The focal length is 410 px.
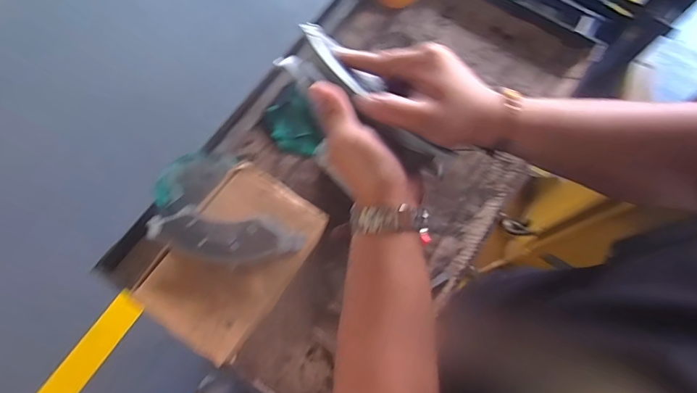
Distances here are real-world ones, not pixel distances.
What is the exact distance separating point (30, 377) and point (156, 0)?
1819 mm

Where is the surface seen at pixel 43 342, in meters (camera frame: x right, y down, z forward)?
(-1.481, 0.708, 1.994)

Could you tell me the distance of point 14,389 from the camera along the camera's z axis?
180.4cm

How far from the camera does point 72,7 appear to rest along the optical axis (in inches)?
75.12

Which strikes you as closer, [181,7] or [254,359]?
[254,359]

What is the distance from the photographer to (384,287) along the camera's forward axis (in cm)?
32.6

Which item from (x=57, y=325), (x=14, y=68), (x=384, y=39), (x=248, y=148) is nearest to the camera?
(x=248, y=148)

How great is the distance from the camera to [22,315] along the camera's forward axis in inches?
77.63

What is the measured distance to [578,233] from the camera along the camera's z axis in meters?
1.131

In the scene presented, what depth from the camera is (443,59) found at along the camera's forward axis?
0.344 meters

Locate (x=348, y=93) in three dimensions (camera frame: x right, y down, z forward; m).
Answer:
(0.000, -0.089, 0.353)

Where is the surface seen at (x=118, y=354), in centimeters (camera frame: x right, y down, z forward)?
(-71.3, 49.1, 127.4)

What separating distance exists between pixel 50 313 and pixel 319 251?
210.1 centimetres

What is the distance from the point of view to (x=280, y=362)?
23.69 inches

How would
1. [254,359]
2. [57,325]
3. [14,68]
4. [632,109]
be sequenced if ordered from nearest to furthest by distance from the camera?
[632,109]
[254,359]
[14,68]
[57,325]

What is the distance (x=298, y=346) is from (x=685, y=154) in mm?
513

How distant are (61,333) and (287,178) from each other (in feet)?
6.553

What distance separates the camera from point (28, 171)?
1.909 m

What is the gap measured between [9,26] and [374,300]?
2.290 meters

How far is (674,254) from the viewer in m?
0.298

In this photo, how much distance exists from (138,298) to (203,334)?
0.316 feet

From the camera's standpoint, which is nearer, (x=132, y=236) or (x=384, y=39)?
(x=132, y=236)

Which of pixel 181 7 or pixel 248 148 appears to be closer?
pixel 248 148
